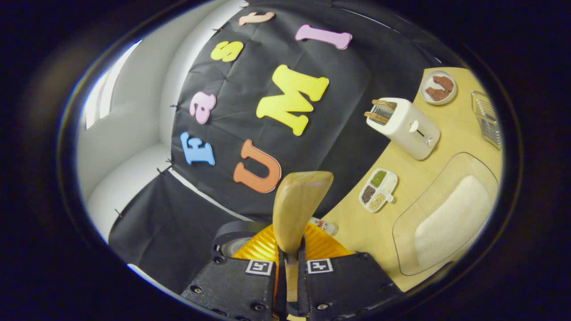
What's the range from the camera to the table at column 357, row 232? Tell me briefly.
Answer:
Estimated at 41.1 cm.
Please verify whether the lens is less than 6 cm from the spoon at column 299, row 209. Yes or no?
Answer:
No
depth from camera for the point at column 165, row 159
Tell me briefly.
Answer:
98.2 cm from the camera.
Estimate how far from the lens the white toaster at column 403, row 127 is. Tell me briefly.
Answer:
Somewhere near 25.4 cm.
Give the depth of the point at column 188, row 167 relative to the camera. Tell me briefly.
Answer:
The camera is 91.5 cm from the point at column 188, row 167.
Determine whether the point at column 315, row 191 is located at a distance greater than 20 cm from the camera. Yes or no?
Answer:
No
